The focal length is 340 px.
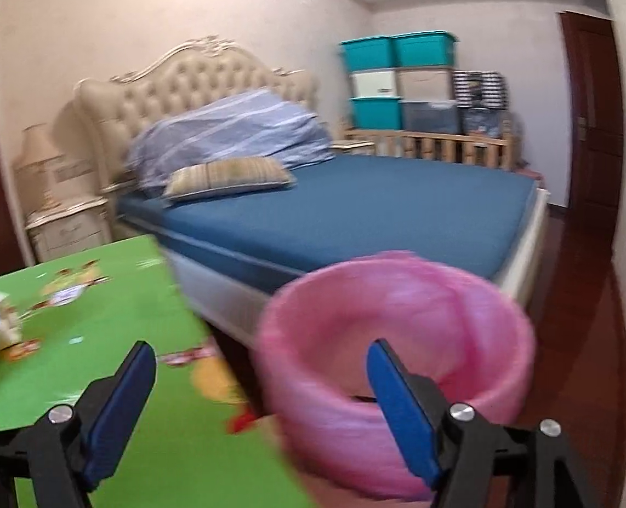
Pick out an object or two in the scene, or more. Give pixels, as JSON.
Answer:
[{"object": "pink bin", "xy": [395, 337]}]

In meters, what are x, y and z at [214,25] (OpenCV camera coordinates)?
(-0.705, -1.817, 2.138)

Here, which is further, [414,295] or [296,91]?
[296,91]

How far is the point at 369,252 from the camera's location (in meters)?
0.783

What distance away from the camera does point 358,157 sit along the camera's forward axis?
2.258m

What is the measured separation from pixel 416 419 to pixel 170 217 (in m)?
1.363

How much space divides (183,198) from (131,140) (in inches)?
34.44

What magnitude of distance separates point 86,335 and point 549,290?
7.205 feet

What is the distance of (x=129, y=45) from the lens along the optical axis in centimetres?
171.0

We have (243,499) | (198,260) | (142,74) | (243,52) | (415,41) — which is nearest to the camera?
(243,499)

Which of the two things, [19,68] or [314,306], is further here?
[19,68]

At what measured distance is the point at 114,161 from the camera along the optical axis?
69.27 inches

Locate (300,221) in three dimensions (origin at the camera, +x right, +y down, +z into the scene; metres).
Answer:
(-0.038, -0.098, 1.017)

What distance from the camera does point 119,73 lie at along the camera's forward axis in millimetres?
1719

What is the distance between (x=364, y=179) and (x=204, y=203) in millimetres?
741

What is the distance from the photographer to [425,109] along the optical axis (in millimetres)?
2855

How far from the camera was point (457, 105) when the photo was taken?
2.630 m

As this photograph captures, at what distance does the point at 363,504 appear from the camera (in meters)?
0.213
